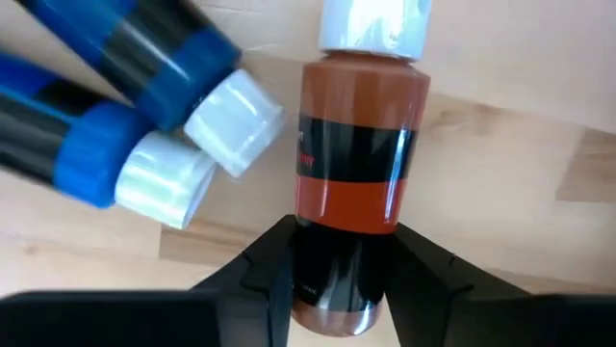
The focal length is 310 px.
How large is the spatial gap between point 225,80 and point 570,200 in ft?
0.463

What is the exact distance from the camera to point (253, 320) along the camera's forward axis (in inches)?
1.99

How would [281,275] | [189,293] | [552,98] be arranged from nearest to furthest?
1. [189,293]
2. [281,275]
3. [552,98]

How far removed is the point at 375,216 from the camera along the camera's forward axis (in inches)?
3.18

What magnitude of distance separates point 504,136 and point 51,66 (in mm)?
164

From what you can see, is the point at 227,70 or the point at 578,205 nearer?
the point at 227,70

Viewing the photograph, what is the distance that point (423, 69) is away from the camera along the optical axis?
110 millimetres

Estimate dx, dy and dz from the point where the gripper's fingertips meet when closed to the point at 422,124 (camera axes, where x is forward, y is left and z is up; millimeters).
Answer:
(7, -32, 37)

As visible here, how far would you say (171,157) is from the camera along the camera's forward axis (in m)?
0.090

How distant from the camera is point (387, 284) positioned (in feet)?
0.298

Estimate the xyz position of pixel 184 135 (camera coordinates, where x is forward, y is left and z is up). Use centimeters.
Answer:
(9.7, 3.8, 1.2)

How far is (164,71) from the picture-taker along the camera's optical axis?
3.14 inches

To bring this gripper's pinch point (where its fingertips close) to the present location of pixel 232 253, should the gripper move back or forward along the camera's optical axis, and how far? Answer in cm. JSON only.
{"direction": "forward", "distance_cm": 1.9}

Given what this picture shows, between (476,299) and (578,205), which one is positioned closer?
(476,299)

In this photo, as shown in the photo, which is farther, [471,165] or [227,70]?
[471,165]

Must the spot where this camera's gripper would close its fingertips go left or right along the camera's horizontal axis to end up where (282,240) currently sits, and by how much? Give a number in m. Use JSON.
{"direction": "left", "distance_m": 0.017}

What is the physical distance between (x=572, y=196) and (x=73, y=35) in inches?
7.05

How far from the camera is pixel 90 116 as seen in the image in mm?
85

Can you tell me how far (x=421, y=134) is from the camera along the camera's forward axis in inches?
4.61

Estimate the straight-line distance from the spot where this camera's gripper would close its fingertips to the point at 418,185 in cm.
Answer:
3.8

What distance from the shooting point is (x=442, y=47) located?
0.108 meters

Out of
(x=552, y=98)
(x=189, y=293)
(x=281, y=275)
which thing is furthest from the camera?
(x=552, y=98)

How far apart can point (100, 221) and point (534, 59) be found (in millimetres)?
174

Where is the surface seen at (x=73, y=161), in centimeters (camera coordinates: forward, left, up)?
(8.3, 6.3, 0.4)

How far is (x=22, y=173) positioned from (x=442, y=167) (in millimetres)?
136

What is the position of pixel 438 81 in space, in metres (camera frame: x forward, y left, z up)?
(0.112, -0.047, 0.033)
